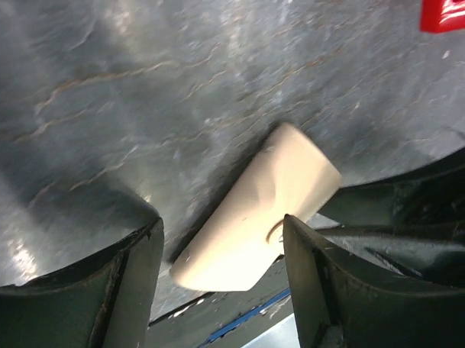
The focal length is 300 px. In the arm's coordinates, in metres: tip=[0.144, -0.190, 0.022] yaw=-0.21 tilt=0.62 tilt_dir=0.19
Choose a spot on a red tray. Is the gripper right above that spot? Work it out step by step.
Red tray: at (444, 14)
Where the gripper would land: (202, 203)
Error right in the picture ≈ 0.108 m
Error up in the picture ≈ 0.087 m
Picture right, in the arm's axes = (cos(yaw), sin(yaw)) = (cos(-0.21), sin(-0.21)) = (0.978, -0.208)
Picture up, in the arm's axes = (-sin(yaw), cos(yaw)) = (0.208, 0.978)
Move = error right * picture right + error up * picture up = 0.108 * (0.978, -0.208) + 0.087 * (0.208, 0.978) = (0.124, 0.063) m
Target = tip + move = (0.144, -0.190) + (0.124, 0.063) = (0.268, -0.127) m
Length of the move = sqrt(0.124^2 + 0.063^2) = 0.139 m
Lined up (within 0.02 m)? 0.139 >= 0.02, so no
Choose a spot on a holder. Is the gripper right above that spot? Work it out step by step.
Holder: at (259, 208)
Where the gripper would land: (202, 203)
Error right in the picture ≈ 0.025 m
Error up in the picture ≈ -0.003 m
Picture right, in the arm's axes = (cos(yaw), sin(yaw)) = (cos(-0.21), sin(-0.21)) = (0.978, -0.208)
Picture up, in the arm's axes = (-sin(yaw), cos(yaw)) = (0.208, 0.978)
Move = error right * picture right + error up * picture up = 0.025 * (0.978, -0.208) + (-0.003) * (0.208, 0.978) = (0.024, -0.008) m
Target = tip + move = (0.144, -0.190) + (0.024, -0.008) = (0.168, -0.198) m
Length of the move = sqrt(0.024^2 + (-0.008)^2) = 0.025 m
Lined up (within 0.02 m)? 0.025 >= 0.02, so no
